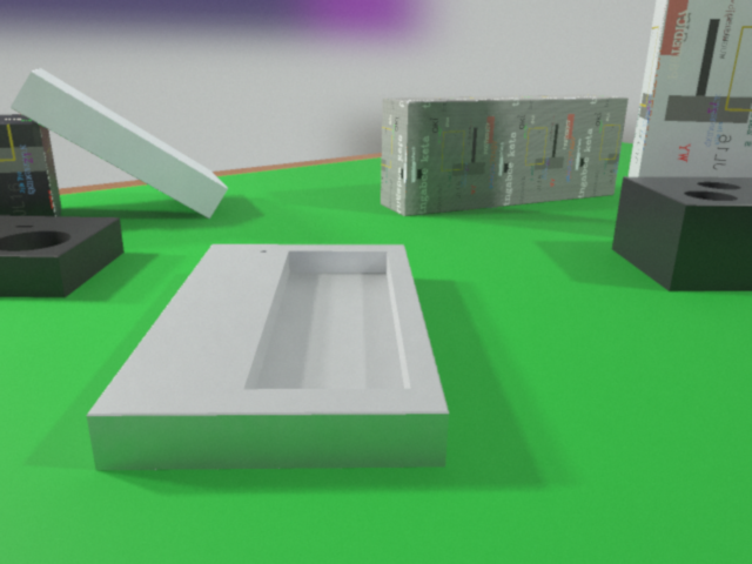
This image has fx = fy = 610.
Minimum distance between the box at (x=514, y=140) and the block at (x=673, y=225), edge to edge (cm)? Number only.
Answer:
12.8
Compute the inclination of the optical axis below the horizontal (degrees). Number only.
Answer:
20
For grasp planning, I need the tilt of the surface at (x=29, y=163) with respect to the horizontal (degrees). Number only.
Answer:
90
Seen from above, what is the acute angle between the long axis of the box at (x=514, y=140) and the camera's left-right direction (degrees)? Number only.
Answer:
25
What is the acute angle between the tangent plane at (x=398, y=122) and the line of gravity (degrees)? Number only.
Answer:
0
